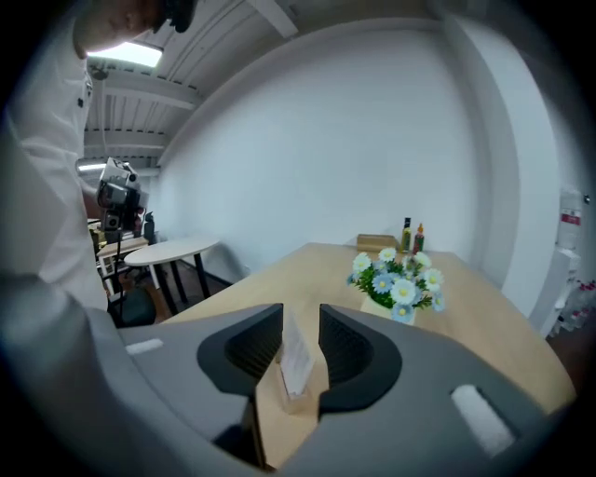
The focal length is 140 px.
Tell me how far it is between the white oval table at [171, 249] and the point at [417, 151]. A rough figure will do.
82 inches

